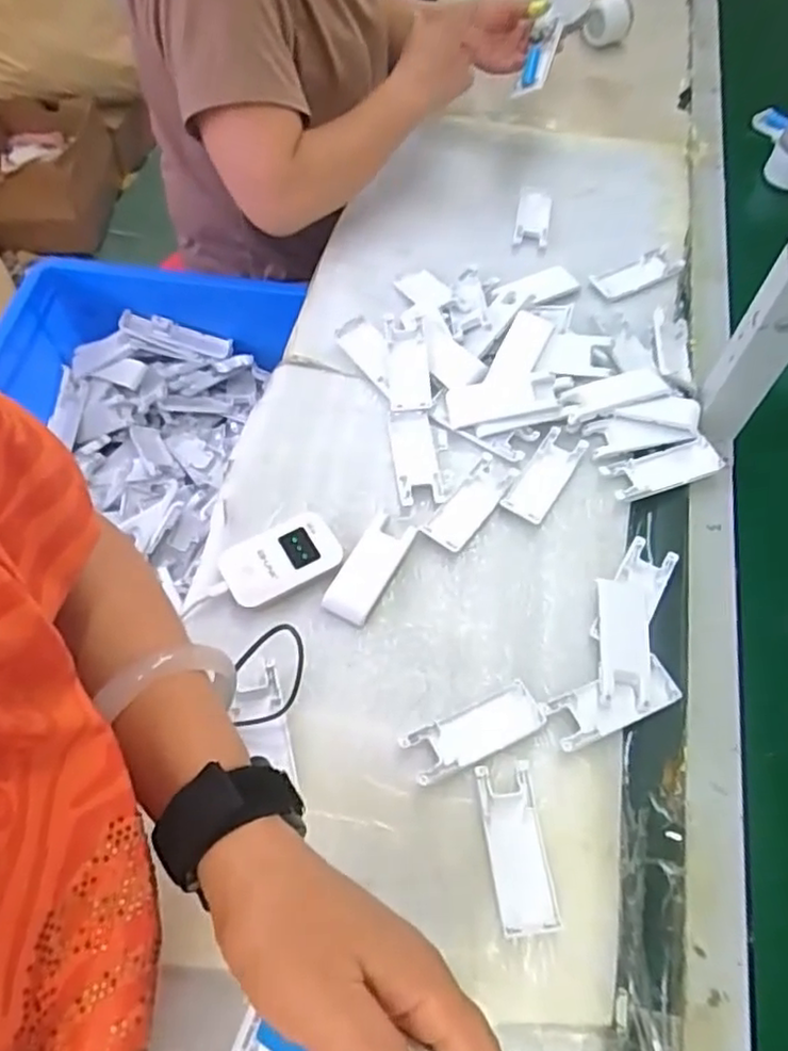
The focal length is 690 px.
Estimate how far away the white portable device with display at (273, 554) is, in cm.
58.3
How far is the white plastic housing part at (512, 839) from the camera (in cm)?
47.5
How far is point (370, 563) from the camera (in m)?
0.58
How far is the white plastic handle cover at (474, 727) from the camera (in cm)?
51.6
